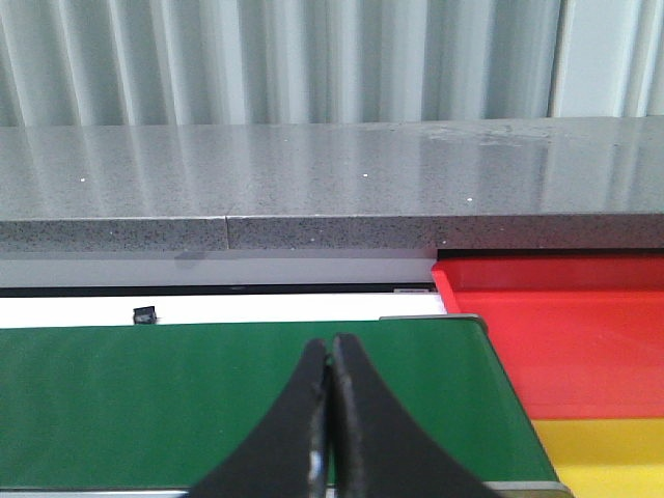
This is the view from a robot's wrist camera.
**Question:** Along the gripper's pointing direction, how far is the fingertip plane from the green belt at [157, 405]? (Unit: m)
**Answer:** 0.148 m.

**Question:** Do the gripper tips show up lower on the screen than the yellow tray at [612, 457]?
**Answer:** No.

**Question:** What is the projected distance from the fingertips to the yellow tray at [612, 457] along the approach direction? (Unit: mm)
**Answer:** 162 mm.

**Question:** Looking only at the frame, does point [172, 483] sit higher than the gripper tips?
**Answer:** No.

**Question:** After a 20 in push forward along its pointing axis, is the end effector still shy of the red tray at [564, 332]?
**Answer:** No.

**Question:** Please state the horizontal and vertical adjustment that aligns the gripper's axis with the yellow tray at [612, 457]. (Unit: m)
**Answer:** Right: 0.177 m and down: 0.176 m.

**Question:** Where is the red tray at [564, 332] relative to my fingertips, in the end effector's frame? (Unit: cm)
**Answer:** Right: 21.2 cm, down: 17.8 cm and forward: 31.8 cm.

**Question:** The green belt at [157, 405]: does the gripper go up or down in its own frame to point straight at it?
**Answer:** Down.

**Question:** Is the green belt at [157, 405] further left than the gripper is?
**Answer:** Yes.

